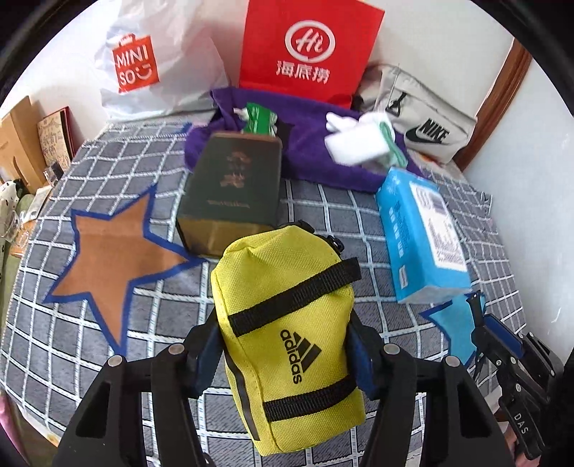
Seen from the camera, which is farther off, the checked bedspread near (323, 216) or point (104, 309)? The checked bedspread near (323, 216).
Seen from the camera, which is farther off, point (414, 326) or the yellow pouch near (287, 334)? Point (414, 326).
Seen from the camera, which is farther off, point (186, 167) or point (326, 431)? Point (186, 167).
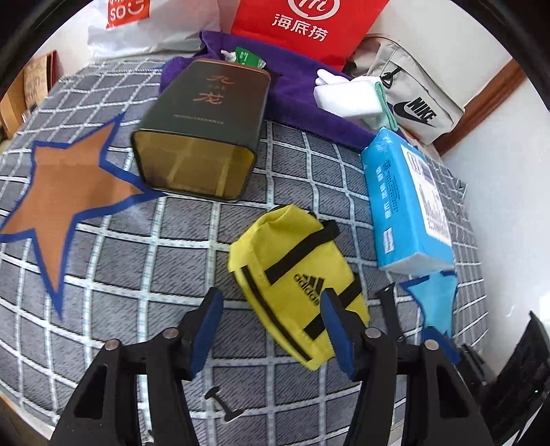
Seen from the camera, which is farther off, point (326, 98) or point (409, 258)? Point (326, 98).
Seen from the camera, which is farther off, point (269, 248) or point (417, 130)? Point (417, 130).
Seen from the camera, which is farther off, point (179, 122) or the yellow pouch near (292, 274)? The yellow pouch near (292, 274).
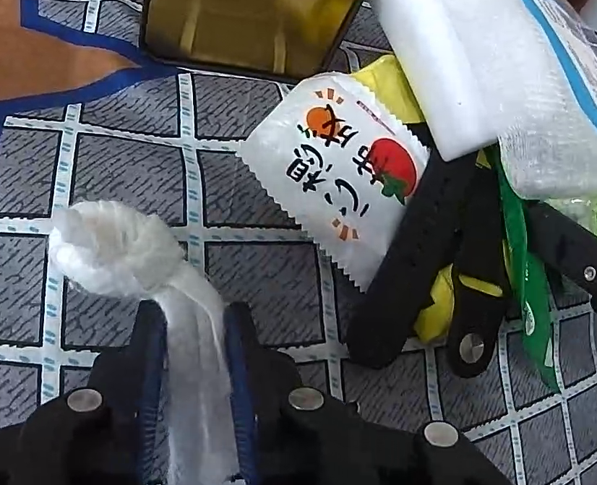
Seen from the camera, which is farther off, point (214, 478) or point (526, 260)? Point (526, 260).
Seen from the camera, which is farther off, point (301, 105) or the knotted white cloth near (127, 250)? Point (301, 105).
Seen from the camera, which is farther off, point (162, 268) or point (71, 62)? Point (71, 62).
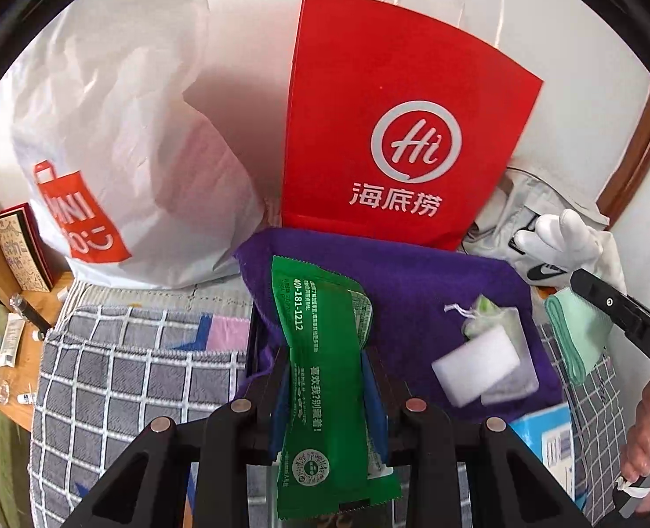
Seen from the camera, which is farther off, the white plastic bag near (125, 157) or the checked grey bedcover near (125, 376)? The checked grey bedcover.
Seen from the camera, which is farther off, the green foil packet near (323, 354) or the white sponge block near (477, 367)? The white sponge block.
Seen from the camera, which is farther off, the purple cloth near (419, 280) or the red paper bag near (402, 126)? The purple cloth.
